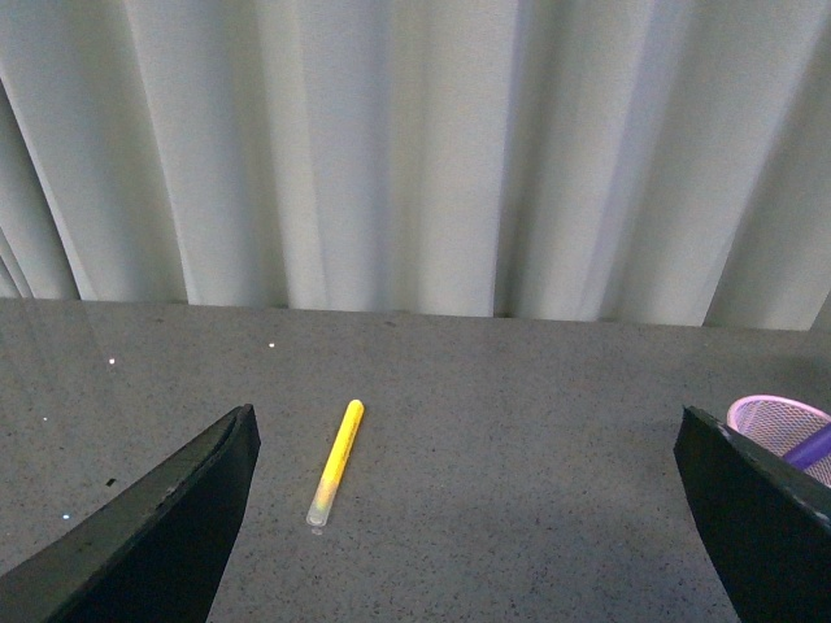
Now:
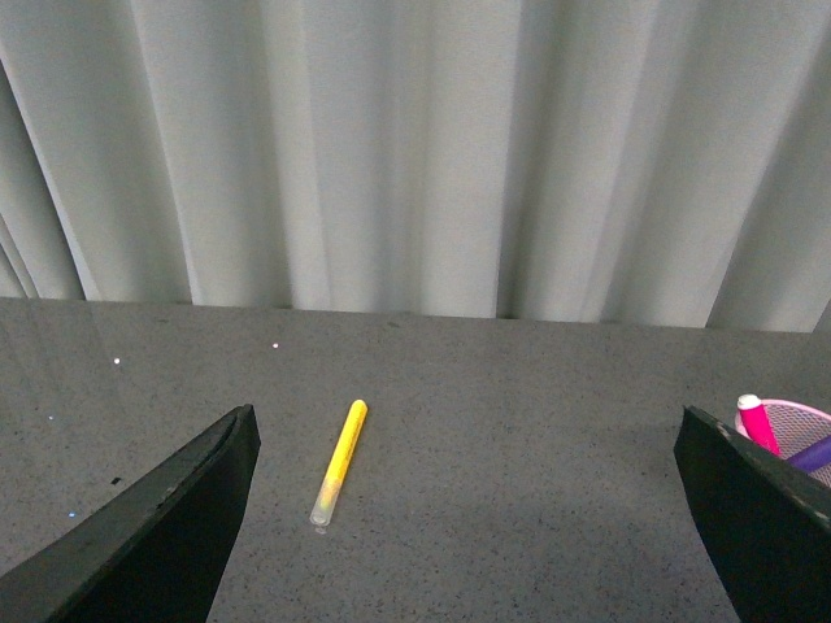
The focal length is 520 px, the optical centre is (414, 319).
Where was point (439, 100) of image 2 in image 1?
[435, 98]
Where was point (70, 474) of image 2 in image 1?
[65, 476]
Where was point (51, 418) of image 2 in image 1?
[45, 419]
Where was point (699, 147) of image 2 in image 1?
[696, 145]
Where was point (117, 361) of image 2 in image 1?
[112, 361]
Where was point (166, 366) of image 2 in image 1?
[162, 367]
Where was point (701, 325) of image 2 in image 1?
[698, 323]
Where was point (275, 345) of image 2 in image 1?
[272, 345]
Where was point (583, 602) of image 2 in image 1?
[581, 602]
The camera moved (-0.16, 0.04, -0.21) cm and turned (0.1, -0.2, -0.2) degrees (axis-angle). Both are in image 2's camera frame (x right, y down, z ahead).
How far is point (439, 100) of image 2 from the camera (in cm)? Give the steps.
Match in image 1: (435, 98)
Lens distortion: small
With the camera's turn undone = (435, 98) rotated by (-0.1, 0.2, 0.2) degrees = (438, 99)
Parallax in x = 438 - 439 = -1 px, too small to triangulate
Depth: about 53.4 cm
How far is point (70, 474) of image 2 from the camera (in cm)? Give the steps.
Match in image 1: (65, 476)
Lens distortion: small
With the camera's turn undone = (65, 476) rotated by (-0.1, 0.2, 0.2) degrees = (67, 475)
Parallax in x = 67 - 70 = -3 px, too small to triangulate
Depth: about 42.6 cm
